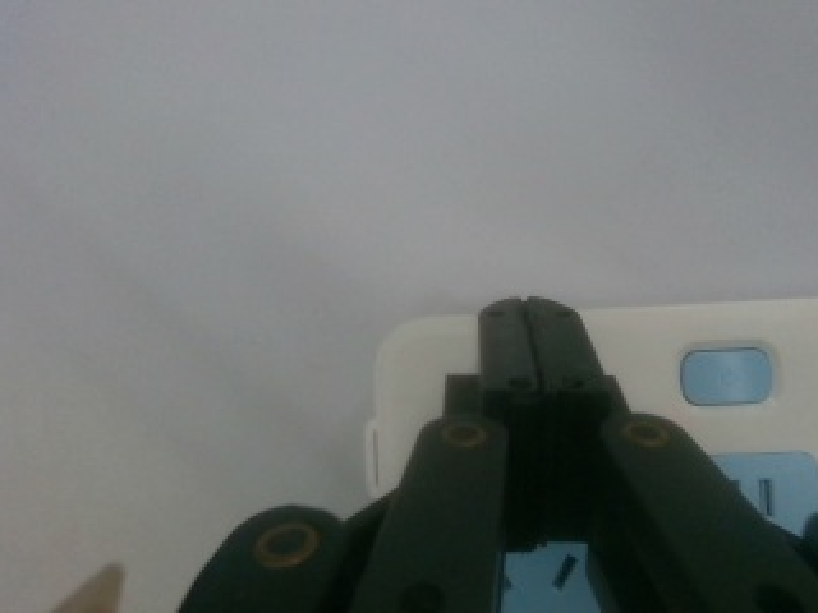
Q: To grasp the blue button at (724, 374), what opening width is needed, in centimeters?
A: It's about 1.1 cm across.
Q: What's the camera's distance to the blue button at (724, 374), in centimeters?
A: Looks like 11.6 cm.
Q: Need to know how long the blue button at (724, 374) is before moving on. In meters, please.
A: My estimate is 0.018 m.
